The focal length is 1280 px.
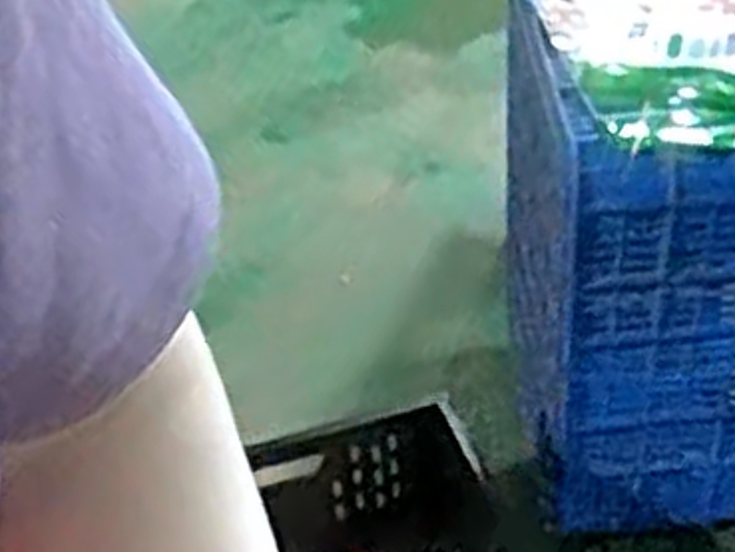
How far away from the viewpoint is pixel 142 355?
1.229ft

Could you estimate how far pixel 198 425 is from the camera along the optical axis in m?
0.419

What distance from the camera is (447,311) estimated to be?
2.109 metres

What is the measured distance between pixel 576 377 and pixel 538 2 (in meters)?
0.406

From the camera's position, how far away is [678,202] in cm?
122.2

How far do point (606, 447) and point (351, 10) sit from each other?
127.5cm

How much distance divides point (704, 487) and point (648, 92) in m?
0.500

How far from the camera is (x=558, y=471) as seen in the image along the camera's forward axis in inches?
58.31

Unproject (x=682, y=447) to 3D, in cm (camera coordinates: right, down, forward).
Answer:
(36.8, 20.0, 146.3)

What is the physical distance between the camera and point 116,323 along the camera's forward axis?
0.358 meters

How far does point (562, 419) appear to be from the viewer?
1449 millimetres

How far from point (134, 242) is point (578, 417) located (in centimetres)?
113.1

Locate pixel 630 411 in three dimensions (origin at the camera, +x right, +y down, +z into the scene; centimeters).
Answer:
(29.4, 15.1, 141.1)

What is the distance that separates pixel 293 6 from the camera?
255.8cm

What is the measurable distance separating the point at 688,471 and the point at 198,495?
116.9cm

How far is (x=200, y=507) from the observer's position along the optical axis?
41.8 cm

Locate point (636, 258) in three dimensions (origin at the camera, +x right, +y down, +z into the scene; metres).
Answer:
(0.265, -0.019, 1.247)
